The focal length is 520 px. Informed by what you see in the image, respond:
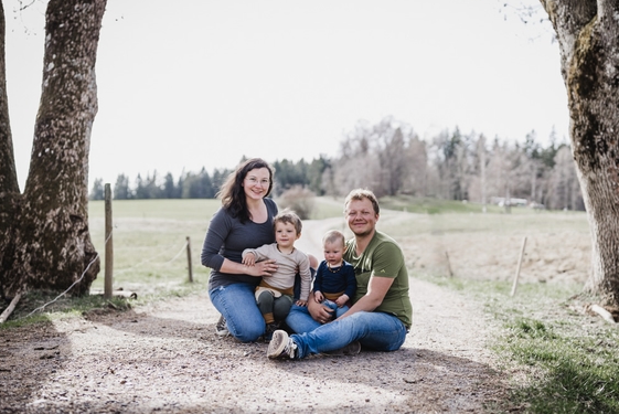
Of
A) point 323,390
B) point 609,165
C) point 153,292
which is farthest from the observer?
point 153,292

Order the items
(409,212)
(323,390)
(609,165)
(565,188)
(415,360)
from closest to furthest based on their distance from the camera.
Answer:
1. (323,390)
2. (415,360)
3. (609,165)
4. (409,212)
5. (565,188)

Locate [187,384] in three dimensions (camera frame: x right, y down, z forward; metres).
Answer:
(-0.91, 1.33, 3.95)

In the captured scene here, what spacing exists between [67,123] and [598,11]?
7.84 meters

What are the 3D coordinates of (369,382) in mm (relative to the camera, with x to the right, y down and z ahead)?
(462, 1357, 4047)

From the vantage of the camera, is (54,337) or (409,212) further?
(409,212)

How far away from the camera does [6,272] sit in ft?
24.8

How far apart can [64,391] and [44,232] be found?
4641 millimetres

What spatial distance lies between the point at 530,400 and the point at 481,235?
25869 millimetres

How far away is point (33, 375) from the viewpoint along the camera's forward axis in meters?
4.06

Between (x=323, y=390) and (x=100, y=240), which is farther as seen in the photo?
(x=100, y=240)

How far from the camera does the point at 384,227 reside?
108ft

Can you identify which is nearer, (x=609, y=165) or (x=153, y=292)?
(x=609, y=165)

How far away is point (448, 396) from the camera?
376 cm

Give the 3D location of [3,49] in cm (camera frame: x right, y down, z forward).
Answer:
(-460, -238, 802)

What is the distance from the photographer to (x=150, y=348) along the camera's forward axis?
508 cm

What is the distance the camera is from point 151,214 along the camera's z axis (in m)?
49.7

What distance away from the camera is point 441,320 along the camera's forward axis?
737 cm

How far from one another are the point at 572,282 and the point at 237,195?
13.3m

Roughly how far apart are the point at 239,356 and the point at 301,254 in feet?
3.84

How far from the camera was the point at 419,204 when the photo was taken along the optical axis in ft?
180

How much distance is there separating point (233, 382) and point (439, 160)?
7720cm

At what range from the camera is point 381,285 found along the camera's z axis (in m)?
4.74
